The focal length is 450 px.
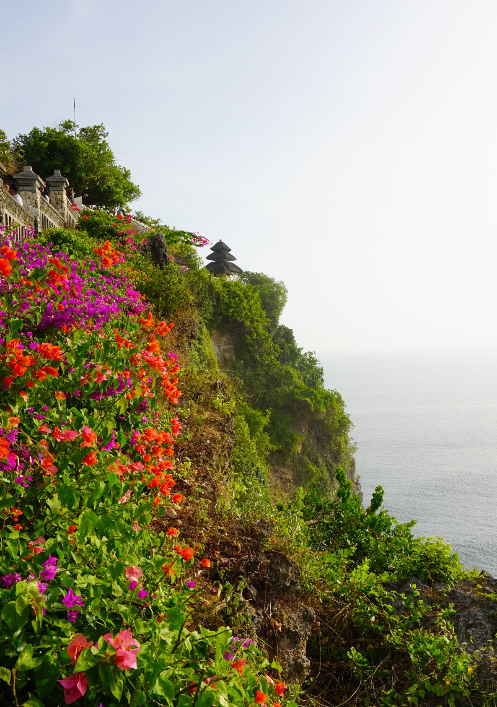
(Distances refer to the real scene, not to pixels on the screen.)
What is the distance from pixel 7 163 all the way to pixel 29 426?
2062 centimetres

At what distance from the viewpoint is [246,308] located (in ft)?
62.2

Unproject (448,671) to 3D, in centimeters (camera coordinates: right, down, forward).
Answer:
(175, 277, 385)

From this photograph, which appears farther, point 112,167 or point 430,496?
point 430,496

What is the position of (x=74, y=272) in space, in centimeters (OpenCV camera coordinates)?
(-177, -82, 464)

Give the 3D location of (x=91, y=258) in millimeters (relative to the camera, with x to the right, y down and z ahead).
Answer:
(-2721, -1660, 7934)

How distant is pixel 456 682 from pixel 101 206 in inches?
997

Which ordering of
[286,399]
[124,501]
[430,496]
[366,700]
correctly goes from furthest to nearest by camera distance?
[430,496]
[286,399]
[366,700]
[124,501]

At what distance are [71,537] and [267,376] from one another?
20496 millimetres

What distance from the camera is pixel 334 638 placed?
4.40 m

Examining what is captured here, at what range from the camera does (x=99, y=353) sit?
3254 mm

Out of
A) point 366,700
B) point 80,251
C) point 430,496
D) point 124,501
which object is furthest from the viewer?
point 430,496

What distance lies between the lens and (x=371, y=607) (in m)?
4.50

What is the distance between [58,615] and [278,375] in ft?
70.0

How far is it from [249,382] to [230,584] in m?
17.7

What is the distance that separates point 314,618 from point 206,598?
1.56 m

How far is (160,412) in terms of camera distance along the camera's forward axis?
13.4ft

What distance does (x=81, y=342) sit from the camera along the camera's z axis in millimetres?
3322

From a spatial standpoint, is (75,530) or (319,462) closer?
(75,530)

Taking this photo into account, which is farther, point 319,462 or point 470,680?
point 319,462

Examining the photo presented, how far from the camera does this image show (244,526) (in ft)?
14.4

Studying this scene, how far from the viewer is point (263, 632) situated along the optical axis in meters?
3.62

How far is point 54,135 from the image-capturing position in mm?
21893
